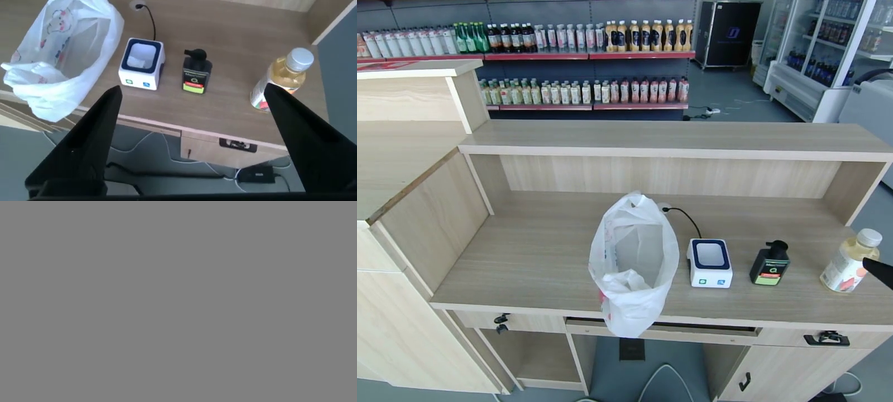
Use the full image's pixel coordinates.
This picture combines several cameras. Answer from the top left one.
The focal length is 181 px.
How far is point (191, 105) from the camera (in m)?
0.454
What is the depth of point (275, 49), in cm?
52.3
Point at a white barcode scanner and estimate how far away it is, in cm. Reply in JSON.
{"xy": [142, 63], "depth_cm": 43.2}
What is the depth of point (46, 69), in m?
0.395
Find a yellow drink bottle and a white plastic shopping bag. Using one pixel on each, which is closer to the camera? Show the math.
Yellow drink bottle: pixel (281, 81), depth ≈ 33.3 cm
White plastic shopping bag: pixel (61, 50), depth ≈ 49.9 cm
Compare the depths: 33.3 < 49.9
Closer: yellow drink bottle
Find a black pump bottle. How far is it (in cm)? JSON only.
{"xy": [195, 71], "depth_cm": 38.2}
